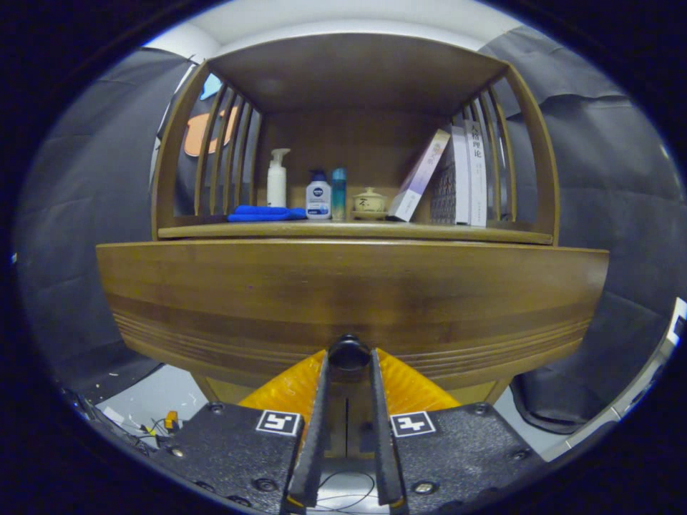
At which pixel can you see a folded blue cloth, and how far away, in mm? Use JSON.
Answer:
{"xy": [265, 213], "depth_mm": 436}

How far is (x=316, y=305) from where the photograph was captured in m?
0.159

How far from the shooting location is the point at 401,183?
0.537 meters

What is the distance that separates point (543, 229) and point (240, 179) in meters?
0.584

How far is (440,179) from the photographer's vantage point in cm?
45.8

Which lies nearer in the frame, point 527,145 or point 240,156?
point 240,156

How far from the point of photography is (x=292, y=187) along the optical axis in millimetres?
558

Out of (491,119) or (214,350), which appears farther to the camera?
(491,119)

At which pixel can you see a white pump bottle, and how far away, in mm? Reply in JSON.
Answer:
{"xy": [277, 179], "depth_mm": 480}

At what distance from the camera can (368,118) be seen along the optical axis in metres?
0.504

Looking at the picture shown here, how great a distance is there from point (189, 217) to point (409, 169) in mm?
501

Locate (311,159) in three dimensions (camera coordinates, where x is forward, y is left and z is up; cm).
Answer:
(53.9, 8.4, 29.0)

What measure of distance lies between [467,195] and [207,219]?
0.486 metres

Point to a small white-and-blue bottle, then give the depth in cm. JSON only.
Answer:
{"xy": [318, 194], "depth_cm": 52.3}

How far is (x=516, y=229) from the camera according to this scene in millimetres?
284

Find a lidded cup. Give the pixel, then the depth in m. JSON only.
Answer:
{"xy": [369, 201], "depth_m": 0.478}

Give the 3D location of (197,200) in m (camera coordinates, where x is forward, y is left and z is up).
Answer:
(0.326, 0.251, 0.113)

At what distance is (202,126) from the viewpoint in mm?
758

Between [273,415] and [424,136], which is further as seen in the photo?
[424,136]

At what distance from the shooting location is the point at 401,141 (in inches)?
20.23

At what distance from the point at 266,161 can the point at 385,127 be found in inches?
13.01
